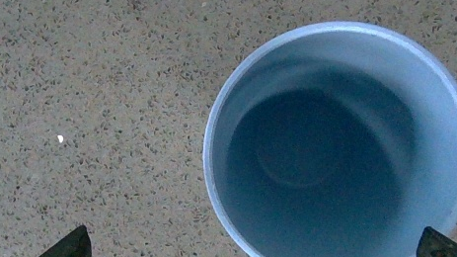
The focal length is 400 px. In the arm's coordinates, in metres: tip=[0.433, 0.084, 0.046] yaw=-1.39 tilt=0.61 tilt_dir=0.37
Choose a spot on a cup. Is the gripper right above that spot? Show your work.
Cup: pixel (342, 134)
Spot straight below the gripper: (248, 234)
Offset right in the picture: about 0.047 m
Offset up in the picture: about 0.044 m
Picture right, in the arm's axes = (cos(yaw), sin(yaw)) = (cos(-1.39), sin(-1.39)) = (0.180, -0.984)
Picture up, in the arm's axes = (-sin(yaw), cos(yaw)) = (0.984, 0.180)
Move = offset right * picture right + offset up * picture up = 0.047 * (0.180, -0.984) + 0.044 * (0.984, 0.180) = (0.052, -0.038) m
New position = tip + move = (0.433, 0.084) + (0.052, -0.038) = (0.485, 0.046) m
Length of the move = sqrt(0.052^2 + (-0.038)^2) = 0.064 m
Lined up (within 0.02 m)? 0.064 >= 0.02, so no
